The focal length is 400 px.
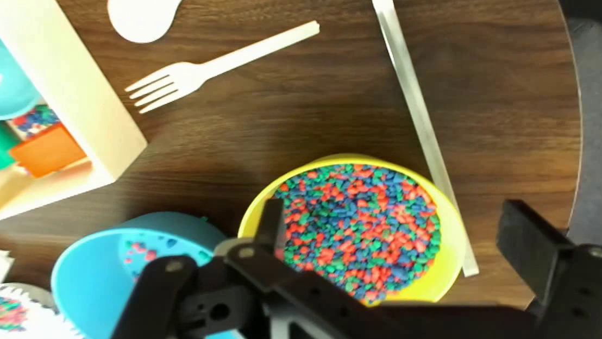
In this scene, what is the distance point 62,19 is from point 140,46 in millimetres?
54

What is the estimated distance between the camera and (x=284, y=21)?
28.8 cm

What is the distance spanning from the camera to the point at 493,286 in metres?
0.402

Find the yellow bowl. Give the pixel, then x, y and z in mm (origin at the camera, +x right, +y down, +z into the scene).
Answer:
(452, 250), at (119, 64, 310)

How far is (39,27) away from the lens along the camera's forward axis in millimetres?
269

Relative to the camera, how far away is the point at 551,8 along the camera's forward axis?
0.884ft

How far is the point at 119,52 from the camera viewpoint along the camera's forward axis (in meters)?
0.309

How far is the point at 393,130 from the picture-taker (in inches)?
12.76

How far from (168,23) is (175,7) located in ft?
0.039

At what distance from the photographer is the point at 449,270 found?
1.029 feet

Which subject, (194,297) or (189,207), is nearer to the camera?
(194,297)

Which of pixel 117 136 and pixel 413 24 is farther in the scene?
pixel 117 136

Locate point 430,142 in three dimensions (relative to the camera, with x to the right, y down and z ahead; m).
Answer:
(0.106, -0.023, 0.324)

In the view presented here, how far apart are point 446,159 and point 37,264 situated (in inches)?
16.93

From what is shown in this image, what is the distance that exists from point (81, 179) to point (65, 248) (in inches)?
5.96

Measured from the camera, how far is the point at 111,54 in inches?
12.21

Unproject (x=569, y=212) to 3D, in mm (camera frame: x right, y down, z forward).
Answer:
(242, 39, 351)
